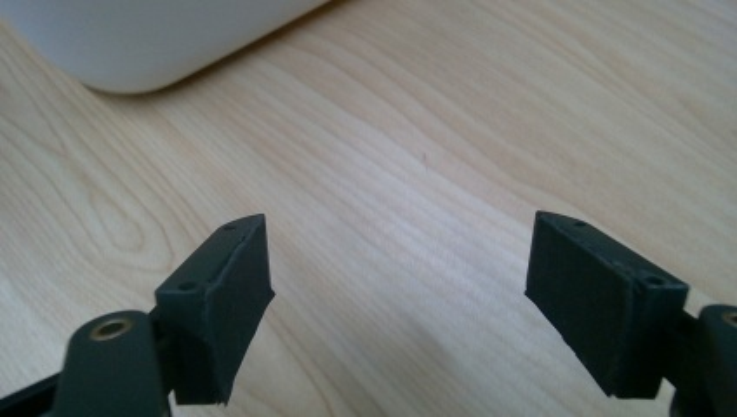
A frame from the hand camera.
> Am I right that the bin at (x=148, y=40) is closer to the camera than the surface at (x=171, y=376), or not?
No
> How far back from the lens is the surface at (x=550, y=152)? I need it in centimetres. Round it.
I'd estimate 18 centimetres.
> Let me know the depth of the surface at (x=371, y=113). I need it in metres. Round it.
0.18 metres, roughly.
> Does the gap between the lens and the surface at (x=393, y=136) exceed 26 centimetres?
No
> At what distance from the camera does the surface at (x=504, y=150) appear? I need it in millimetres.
I'd say 175 millimetres.
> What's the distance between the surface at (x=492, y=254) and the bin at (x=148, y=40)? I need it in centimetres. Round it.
Approximately 16 centimetres.
